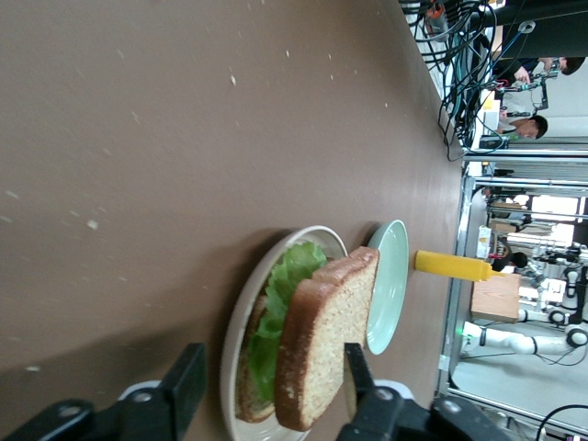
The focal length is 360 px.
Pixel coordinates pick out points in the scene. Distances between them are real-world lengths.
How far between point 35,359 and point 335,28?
355mm

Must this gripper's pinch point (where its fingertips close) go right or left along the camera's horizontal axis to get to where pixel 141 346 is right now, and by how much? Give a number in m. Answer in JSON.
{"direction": "left", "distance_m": 0.076}

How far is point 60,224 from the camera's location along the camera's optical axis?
0.152 meters

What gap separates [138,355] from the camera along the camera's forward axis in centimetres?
19.3

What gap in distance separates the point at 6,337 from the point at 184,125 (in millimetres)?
130

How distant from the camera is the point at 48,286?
15.1 centimetres

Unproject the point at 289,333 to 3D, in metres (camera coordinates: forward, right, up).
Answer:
(0.212, -0.005, -0.065)

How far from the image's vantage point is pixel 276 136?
28.2cm

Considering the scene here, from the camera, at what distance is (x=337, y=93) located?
0.368 metres

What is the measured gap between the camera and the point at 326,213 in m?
0.377

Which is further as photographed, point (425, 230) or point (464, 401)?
point (425, 230)

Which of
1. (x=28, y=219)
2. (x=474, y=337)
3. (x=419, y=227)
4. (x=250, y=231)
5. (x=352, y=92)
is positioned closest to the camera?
(x=28, y=219)

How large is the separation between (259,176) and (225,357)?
13.1 cm

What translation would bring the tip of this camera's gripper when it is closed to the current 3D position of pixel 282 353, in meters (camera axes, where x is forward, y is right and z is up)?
(0.048, 0.001, -0.015)

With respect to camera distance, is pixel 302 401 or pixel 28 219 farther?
pixel 302 401

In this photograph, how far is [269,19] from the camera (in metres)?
0.259

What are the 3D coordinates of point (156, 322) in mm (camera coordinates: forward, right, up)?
(202, -80, -56)

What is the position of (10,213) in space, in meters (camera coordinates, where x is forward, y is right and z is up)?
(0.136, -0.111, 0.004)

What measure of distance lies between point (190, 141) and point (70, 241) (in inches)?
3.38

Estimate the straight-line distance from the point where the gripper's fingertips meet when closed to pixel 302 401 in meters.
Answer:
0.062

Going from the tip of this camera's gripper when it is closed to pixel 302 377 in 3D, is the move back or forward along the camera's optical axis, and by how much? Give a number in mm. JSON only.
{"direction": "forward", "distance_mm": 43}

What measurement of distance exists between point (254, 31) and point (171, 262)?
0.550 ft

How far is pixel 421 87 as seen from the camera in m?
0.677

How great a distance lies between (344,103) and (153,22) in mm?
243

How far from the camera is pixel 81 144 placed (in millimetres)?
156

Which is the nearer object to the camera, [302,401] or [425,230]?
[302,401]

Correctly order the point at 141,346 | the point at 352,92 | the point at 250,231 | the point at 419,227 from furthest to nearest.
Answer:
the point at 419,227, the point at 352,92, the point at 250,231, the point at 141,346
